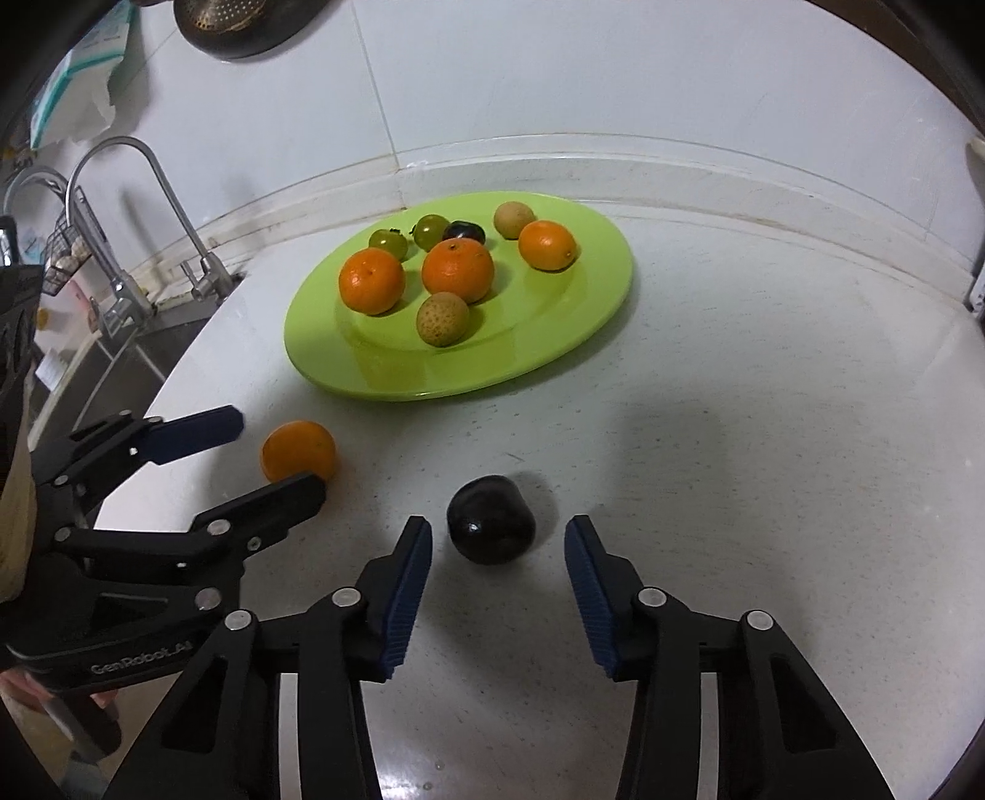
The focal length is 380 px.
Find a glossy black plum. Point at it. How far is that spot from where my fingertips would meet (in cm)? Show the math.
Where the fingertips would meet: pixel (501, 526), depth ≈ 12.9 cm
Glossy black plum: pixel (491, 519), depth ≈ 11.4 cm
Forward = object depth - fingertip depth = 11.4 - 12.9 = -1.5 cm
Right of the fingertips ≈ -0.3 cm
Down from the fingertips ≈ -0.7 cm
Distance = √(forward² + right² + down²) = √((-1.5)² + (-0.3)² + (-0.7)²) = 1.7 cm
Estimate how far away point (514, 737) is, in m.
0.09
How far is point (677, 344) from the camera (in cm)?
17.5
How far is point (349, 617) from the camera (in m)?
0.07
